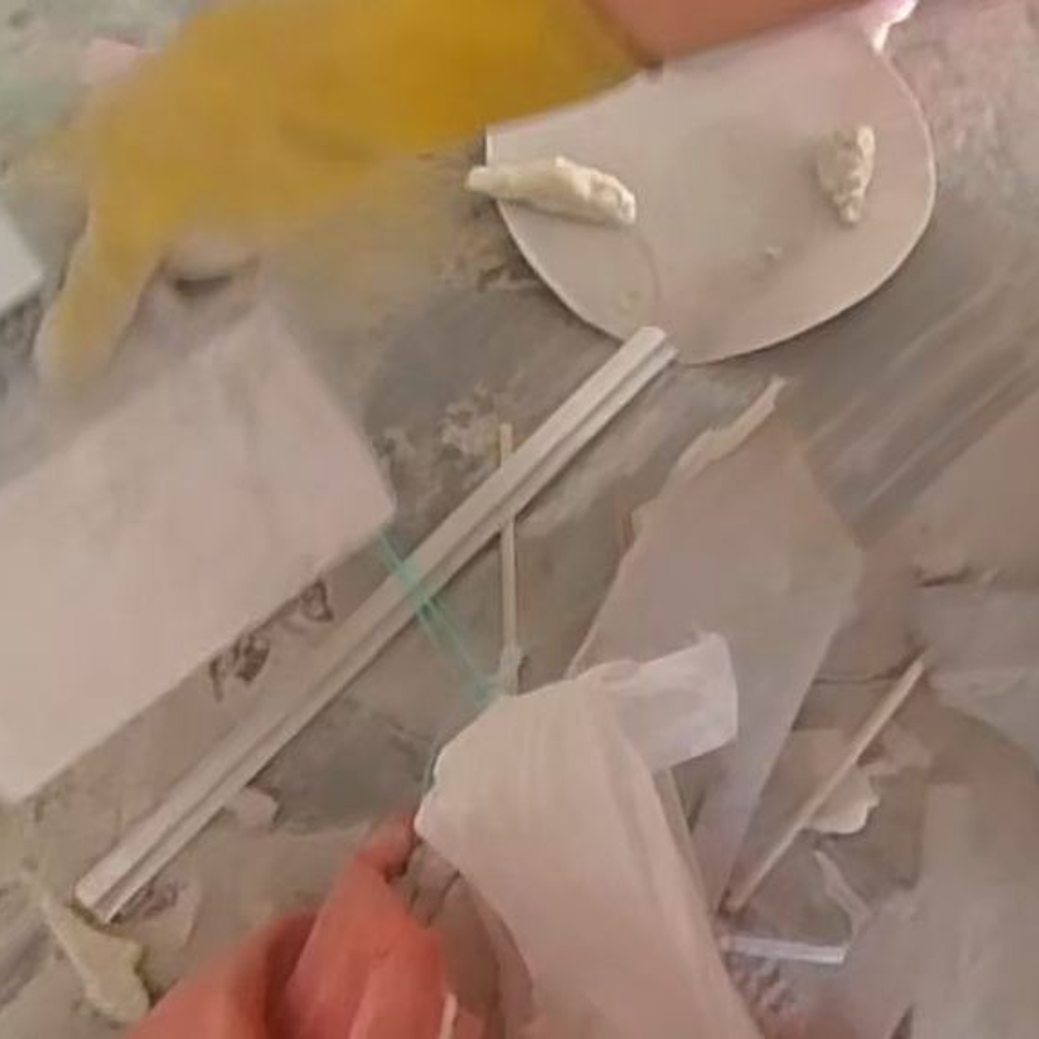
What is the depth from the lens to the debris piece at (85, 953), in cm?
50.2
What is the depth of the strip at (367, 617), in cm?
54.5
